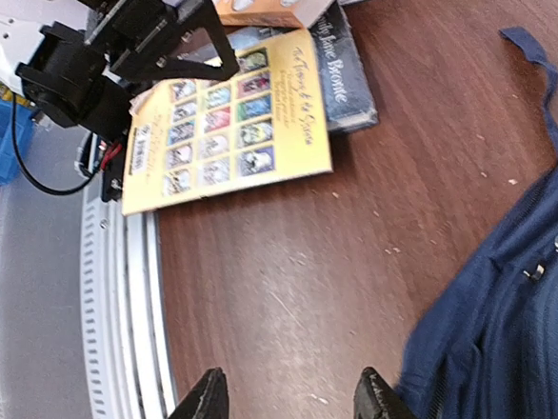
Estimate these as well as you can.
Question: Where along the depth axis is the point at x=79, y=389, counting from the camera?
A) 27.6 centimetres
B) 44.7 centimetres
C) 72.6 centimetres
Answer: A

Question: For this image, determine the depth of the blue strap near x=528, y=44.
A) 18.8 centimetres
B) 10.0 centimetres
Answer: A

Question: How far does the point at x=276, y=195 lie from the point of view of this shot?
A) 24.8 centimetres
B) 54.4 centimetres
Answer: A

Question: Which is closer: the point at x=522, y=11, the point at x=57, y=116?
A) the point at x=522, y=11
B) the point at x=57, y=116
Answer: A

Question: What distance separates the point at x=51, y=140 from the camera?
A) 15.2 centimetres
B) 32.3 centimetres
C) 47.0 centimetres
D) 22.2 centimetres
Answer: C

